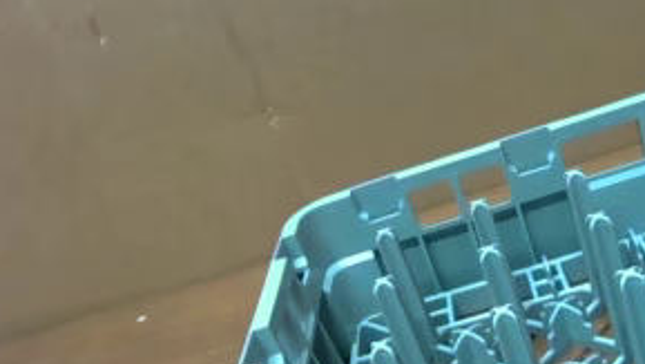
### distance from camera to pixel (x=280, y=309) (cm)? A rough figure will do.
35 centimeters

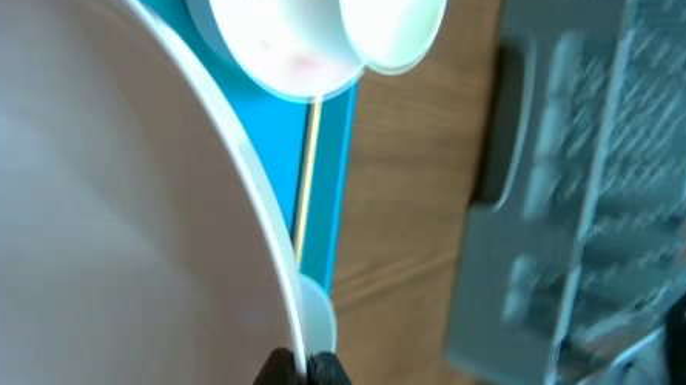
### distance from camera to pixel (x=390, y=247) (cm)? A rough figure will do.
42 centimeters

